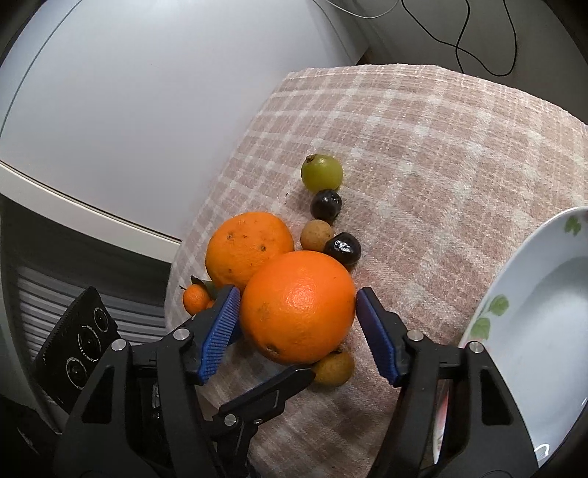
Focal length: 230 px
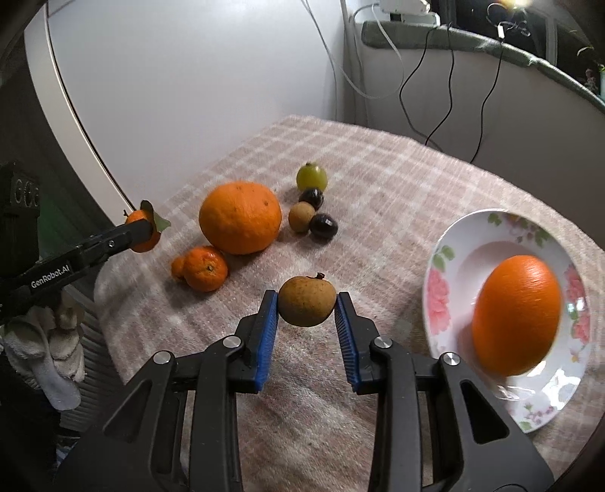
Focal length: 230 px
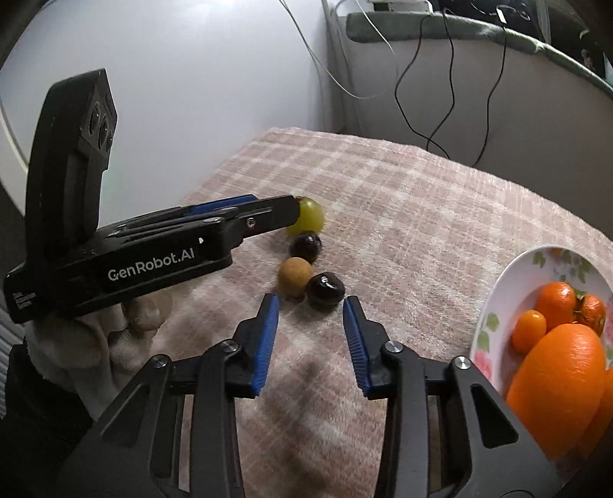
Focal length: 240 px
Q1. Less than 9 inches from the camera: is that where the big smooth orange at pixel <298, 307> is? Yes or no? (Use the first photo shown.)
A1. Yes.

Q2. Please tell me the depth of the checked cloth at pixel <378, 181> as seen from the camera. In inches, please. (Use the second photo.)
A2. Roughly 9.8 inches.

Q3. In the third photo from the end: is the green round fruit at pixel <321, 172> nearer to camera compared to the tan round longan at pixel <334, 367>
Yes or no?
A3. No.

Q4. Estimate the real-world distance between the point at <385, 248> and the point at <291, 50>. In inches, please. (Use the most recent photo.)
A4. 17.0 inches or so.

